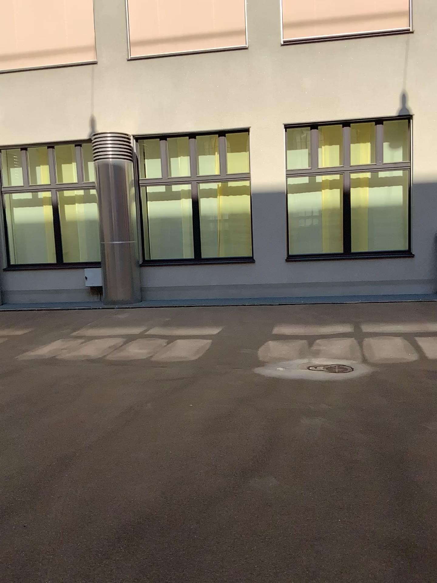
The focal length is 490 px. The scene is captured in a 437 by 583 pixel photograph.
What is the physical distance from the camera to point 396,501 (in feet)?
8.40

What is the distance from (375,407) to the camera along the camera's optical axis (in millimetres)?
4012

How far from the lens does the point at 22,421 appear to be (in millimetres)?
4000

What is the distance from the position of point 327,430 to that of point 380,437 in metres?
0.37

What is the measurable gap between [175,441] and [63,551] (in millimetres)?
1293

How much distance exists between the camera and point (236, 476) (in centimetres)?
290

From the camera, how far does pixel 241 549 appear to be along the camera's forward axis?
2.19 m

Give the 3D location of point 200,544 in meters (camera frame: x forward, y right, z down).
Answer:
(2.24, -0.09, 1.17)

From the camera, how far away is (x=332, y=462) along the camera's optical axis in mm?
3053

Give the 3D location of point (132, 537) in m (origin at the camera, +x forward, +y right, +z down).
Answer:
(2.32, -0.42, 1.18)

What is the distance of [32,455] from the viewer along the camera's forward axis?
333 cm

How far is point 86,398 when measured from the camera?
14.9 ft

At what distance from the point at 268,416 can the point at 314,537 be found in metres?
1.67

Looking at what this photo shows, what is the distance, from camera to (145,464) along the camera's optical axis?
3102mm

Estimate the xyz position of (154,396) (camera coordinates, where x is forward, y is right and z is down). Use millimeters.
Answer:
(4559, -607, 999)
